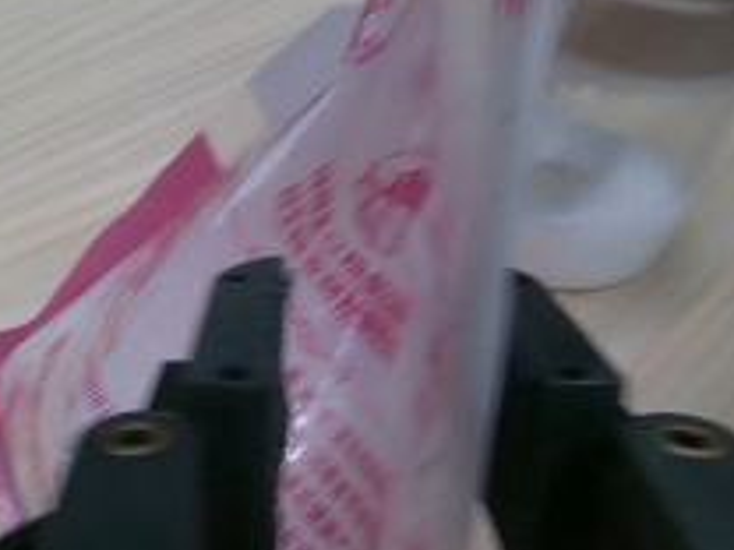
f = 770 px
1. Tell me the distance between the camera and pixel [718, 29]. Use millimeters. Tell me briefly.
Somewhere near 178 millimetres.
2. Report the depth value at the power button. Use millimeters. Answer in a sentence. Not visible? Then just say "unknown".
unknown
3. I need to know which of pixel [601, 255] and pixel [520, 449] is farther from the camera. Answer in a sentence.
It's pixel [601, 255].
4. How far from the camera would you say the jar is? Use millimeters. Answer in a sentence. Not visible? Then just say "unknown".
The depth is 190 millimetres.
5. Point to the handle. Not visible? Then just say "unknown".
unknown
